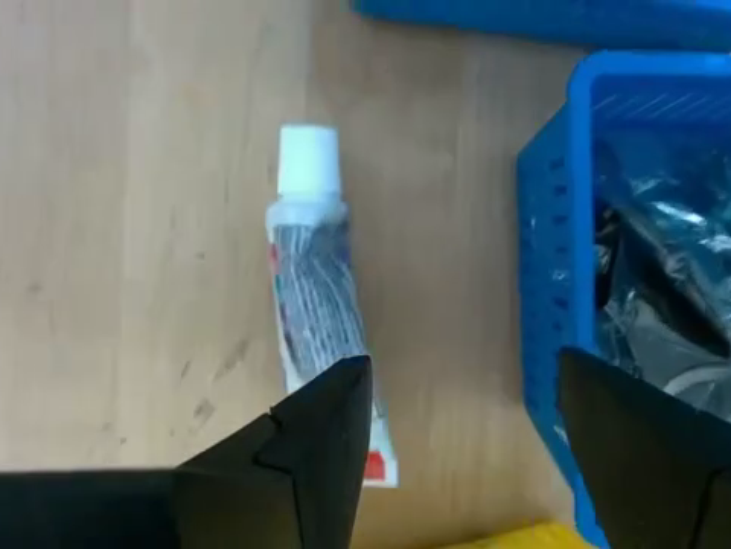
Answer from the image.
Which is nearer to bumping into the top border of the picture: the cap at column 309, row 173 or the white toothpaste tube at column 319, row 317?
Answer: the cap
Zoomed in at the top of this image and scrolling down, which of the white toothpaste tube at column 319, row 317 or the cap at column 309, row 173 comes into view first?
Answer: the cap
